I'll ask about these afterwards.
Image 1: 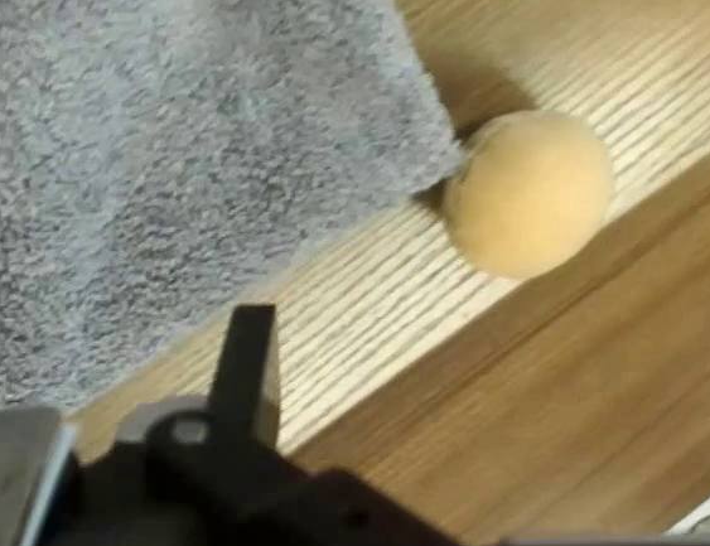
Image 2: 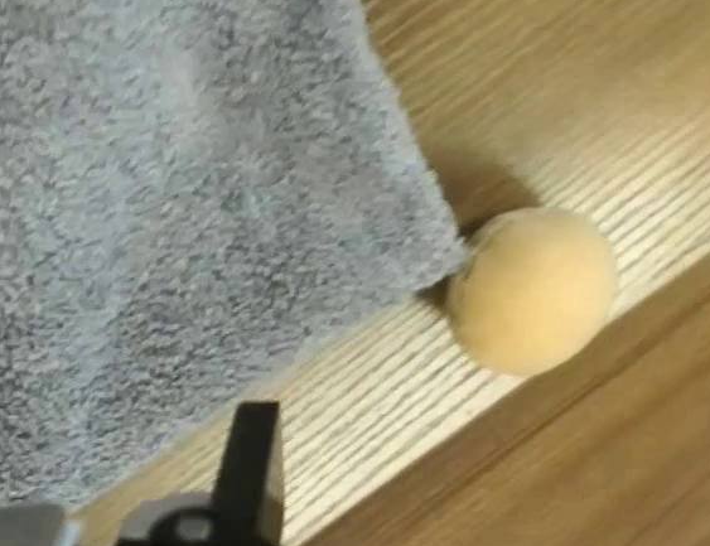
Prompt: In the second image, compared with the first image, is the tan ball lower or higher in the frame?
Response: Lower.

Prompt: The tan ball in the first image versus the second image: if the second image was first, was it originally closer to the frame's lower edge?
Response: Yes.

